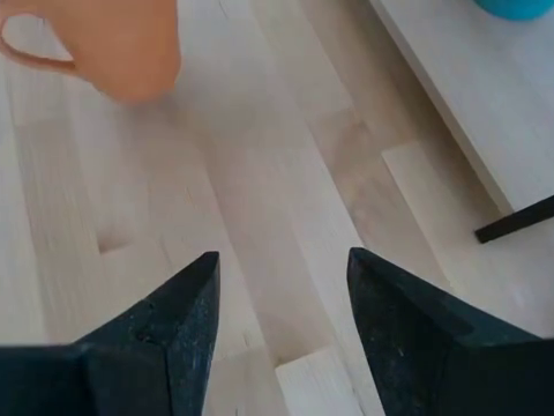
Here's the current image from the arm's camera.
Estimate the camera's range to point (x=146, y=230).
Around 10.7 inches.

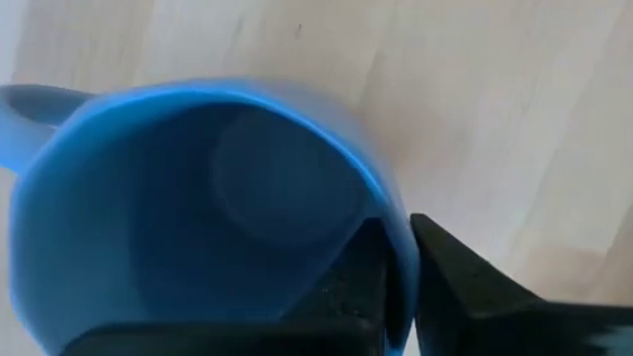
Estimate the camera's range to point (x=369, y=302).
Around 2.5 inches.

